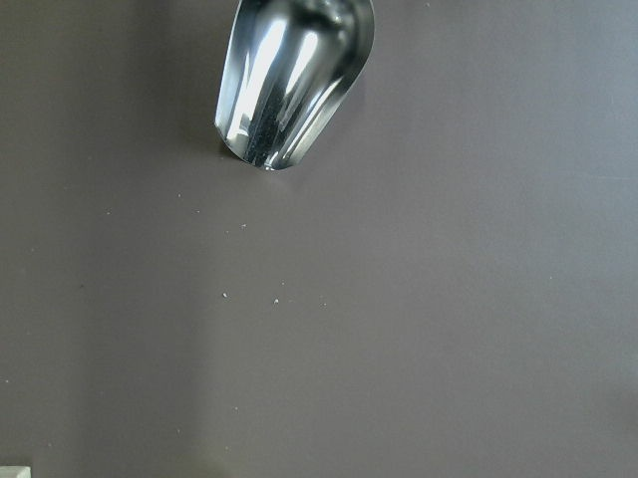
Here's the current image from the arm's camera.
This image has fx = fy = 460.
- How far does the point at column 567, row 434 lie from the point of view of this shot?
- About 37.3 centimeters
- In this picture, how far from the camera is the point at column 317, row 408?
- About 35.8 centimeters
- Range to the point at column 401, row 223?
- About 36.3 centimeters
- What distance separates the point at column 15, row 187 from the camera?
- About 34.2 centimeters
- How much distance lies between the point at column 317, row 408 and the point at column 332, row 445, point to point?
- About 3.1 centimeters
